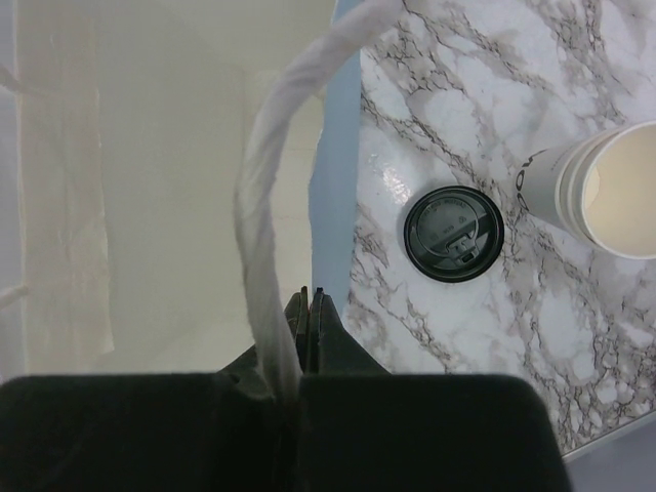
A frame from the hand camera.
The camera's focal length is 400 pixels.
Measure pixel [452, 280] to pixel [605, 123], straight line. (in centimetres) Leave out the unit. -> 20.8
the depth at pixel [452, 280] in centimetres? Leave out the unit. -> 39.6
depth from camera for pixel [412, 151]
(in centimetres) Leave out the unit. -> 38.9
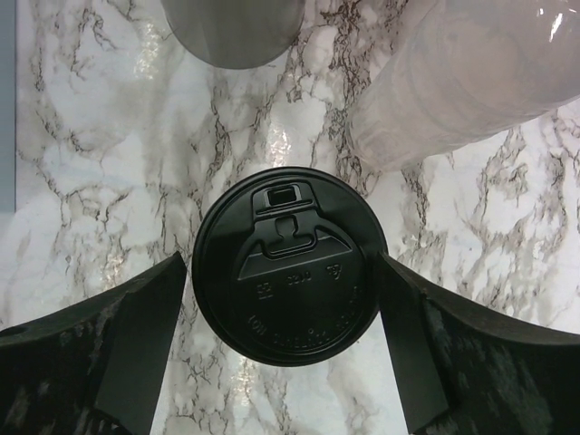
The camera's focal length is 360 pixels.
Measure pixel [466, 207] to pixel [132, 243], straight line. (in centimetres) Leave out the unit. -> 26.0
the depth at pixel [132, 243] in centimetres? Leave out the unit. -> 25.9
depth from camera for pixel [147, 172]
(in centimetres) Leave out the unit. -> 26.1
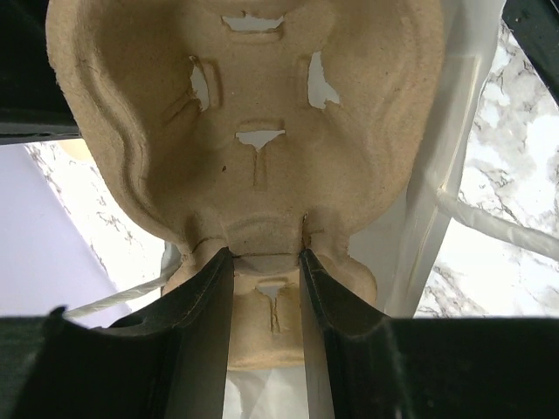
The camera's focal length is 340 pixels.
Measure pixel [393, 127] to pixel [341, 112], straight line. (in centimetres) Leave out the unit. -> 2.2
the depth at pixel [18, 99] in centimetres? Leave out the unit. -> 8.8
depth from camera for pixel [170, 149]
(in centimetres) Leave out the unit. -> 12.6
